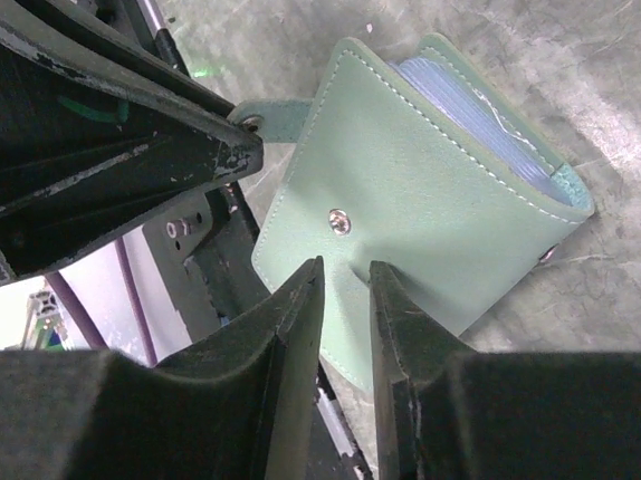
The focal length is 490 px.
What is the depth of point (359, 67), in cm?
12.8
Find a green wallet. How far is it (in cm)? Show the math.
Pixel: (399, 194)
Opposite edges: (315, 97), (485, 310)
Apparent span = sqrt((485 - 315)^2 + (310 - 97)^2) = 273 px
True span: about 7.8 cm
Depth = focal length * true span / apparent span = 490 * 7.8 / 273 = 14.0 cm
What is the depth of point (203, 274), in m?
0.293
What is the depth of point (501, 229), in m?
0.122
